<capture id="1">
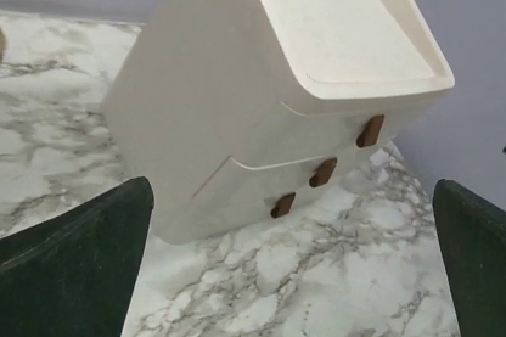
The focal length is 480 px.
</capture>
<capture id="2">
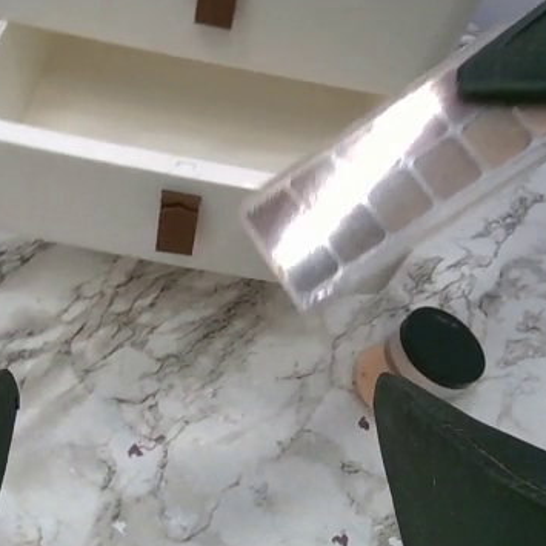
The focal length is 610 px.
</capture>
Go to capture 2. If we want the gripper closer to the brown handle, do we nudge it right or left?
left
